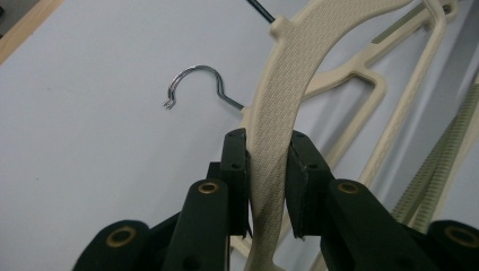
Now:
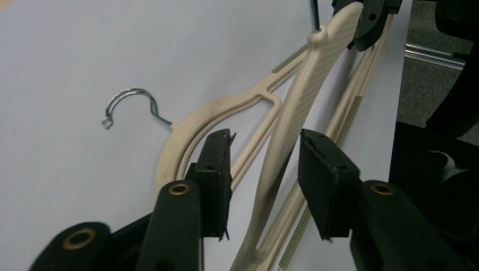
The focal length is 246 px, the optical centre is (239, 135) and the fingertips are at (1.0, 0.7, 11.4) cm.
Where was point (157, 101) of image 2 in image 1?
[225, 79]
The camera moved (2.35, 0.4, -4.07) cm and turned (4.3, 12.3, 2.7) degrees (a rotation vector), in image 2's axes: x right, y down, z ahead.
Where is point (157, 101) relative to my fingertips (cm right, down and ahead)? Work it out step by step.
Match in image 1: (225, 79)
Lens distortion: small
With the camera's turn undone = (225, 79) rotated by (-4.3, -12.3, -2.7) degrees = (169, 98)
Parallax in x = 169 - 157 = 12 px
Pixels from centre = 169 - 239 = -70 px
Depth = (focal length * move right - pixels from centre * move ahead) / parallax = (246 * 2.35 - (-70) * (-4.07)) / 12 = (578.1 - 284.9) / 12 = 293.2 / 12 = 24.4 cm
Right of the camera = (x - centre x) * depth / focal length = (157 - 239) * 24.4 / 246 = -8.1 cm
Down from the camera = (y - centre y) * depth / focal length = (101 - 135) * 24.4 / 246 = -3.4 cm
Offset = (right, down, depth) - fingertips = (-8.1, -3.4, 24.4) - (1.0, 0.7, 11.4) = (-9.1, -4.1, 13.0) cm
Would closing now pinch that exact spot? no
